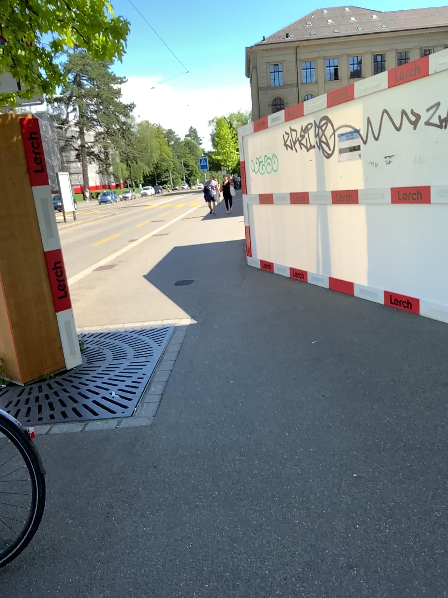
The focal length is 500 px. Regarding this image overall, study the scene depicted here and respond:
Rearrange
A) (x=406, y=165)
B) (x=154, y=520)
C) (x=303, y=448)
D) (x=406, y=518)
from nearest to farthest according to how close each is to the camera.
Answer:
1. (x=406, y=518)
2. (x=154, y=520)
3. (x=303, y=448)
4. (x=406, y=165)

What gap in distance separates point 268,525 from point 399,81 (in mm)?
3761

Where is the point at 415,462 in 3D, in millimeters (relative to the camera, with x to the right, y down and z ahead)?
(883, 766, 2316)

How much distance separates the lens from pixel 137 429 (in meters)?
2.92

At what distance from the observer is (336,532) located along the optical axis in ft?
6.34

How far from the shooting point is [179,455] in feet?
8.54

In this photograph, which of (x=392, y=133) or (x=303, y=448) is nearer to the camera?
(x=303, y=448)

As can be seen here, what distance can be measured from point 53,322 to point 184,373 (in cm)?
123

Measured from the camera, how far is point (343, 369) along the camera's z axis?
346cm

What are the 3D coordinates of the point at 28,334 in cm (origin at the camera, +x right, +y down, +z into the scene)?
(-155, 29, 394)

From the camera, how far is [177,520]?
2.11 m

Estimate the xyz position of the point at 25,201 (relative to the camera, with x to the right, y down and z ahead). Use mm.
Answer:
(-1506, -727, 3775)

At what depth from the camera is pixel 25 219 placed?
3779mm

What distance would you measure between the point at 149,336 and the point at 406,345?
2.34 meters

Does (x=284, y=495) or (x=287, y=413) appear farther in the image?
(x=287, y=413)

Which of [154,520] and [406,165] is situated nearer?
[154,520]

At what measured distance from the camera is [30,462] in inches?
75.6

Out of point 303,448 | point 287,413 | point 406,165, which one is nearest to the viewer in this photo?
point 303,448

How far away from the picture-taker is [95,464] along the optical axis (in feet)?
8.55

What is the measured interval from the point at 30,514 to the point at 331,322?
3076mm

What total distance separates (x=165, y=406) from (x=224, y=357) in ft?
2.84

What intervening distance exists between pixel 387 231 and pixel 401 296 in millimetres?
633

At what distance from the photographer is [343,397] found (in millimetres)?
3043
